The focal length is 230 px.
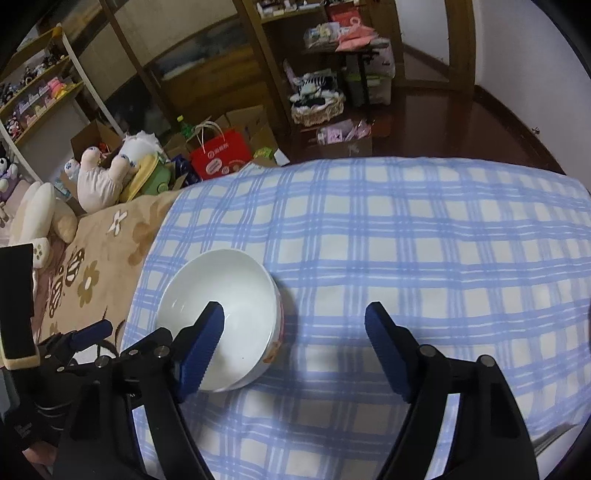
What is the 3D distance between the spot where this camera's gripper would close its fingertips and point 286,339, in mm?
92

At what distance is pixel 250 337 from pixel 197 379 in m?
0.151

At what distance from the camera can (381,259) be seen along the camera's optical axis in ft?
0.700

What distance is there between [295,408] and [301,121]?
44.72 inches

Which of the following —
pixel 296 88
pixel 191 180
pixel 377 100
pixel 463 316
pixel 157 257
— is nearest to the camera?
pixel 463 316

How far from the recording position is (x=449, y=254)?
196 millimetres

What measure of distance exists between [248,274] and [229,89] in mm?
1230

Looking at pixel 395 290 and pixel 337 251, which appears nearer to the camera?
pixel 395 290

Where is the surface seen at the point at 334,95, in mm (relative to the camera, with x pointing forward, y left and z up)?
(962, -201, 758)

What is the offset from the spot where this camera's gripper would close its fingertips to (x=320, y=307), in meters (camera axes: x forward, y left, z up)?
(0.078, -0.023, -0.022)

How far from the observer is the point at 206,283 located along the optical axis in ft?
0.746

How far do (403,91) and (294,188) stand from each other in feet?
5.508

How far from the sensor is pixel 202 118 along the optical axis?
1.152 metres

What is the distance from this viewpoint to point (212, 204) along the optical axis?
0.342 meters

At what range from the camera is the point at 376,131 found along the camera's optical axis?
1.007 meters

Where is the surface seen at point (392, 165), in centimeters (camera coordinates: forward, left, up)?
(27.8, -13.2, 10.9)

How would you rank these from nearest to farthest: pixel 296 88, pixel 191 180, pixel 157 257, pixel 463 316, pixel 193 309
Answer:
pixel 463 316 < pixel 193 309 < pixel 157 257 < pixel 191 180 < pixel 296 88

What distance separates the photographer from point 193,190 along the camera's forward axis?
1.238ft

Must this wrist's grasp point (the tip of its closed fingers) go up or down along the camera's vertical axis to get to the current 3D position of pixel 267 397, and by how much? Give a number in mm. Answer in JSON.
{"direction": "down", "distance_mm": 103}

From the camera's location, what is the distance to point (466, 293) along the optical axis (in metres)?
0.170

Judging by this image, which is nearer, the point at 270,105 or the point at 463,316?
the point at 463,316

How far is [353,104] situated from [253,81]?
2.004 feet

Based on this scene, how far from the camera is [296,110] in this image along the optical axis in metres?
0.980

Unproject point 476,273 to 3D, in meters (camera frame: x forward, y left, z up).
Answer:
(0.177, -0.185, -0.029)

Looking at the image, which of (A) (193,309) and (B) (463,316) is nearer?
(B) (463,316)

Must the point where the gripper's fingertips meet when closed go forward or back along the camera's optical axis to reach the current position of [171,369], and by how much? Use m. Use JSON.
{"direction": "back", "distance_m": 0.065}

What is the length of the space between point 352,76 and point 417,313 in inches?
53.87
